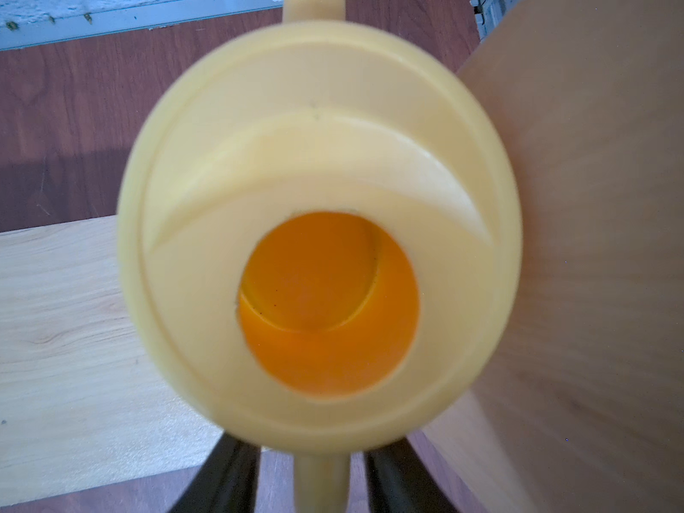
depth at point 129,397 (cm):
16.3
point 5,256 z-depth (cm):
15.5
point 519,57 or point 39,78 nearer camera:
point 519,57
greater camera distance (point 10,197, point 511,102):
point 10,197
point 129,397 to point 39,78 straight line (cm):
28.9
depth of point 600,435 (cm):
6.7
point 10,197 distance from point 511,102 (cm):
37.1
